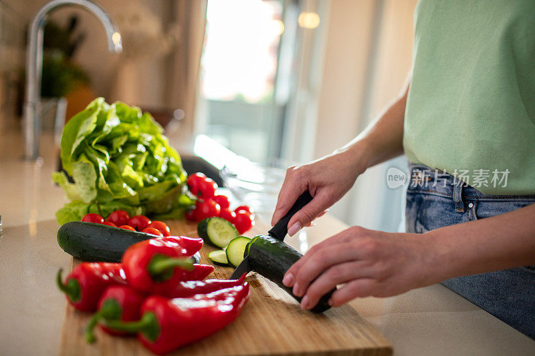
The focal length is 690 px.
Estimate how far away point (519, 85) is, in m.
0.804
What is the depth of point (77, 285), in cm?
65.4
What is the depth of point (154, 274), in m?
0.636
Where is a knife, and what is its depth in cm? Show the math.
Position in the image: (275, 232)
Edge pixels: (233, 278), (309, 193)
Size in the image = sqrt((309 - 233)^2 + (278 - 193)^2) = 114 px
True size ≈ 13.5 cm
Distance = focal length * true size / size in the image = 690 * 13.5 / 114 = 81.7 cm
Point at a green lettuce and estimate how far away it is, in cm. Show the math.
Position in the image: (119, 164)
Edge pixels: (61, 137), (194, 202)
Size in the image = sqrt((194 - 61)^2 + (202 - 137)^2) = 148 px
True size ≈ 20.4 cm
Distance = focal length * true size / size in the image = 690 * 20.4 / 148 = 95.1 cm
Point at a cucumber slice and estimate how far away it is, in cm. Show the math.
Position in the image: (217, 232)
Edge pixels: (196, 227), (238, 235)
Size in the image = sqrt((238 - 196)^2 + (235 - 227)^2) = 43 px
True size ≈ 5.5 cm
Distance = focal length * true size / size in the image = 690 * 5.5 / 43 = 88.3 cm
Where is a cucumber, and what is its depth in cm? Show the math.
Position in the image: (99, 241)
Edge pixels: (57, 237), (199, 254)
Size in the image = sqrt((199 - 57)^2 + (254 - 237)^2) = 143 px
True size ≈ 16.3 cm
Distance = focal length * true size / size in the image = 690 * 16.3 / 143 = 78.7 cm
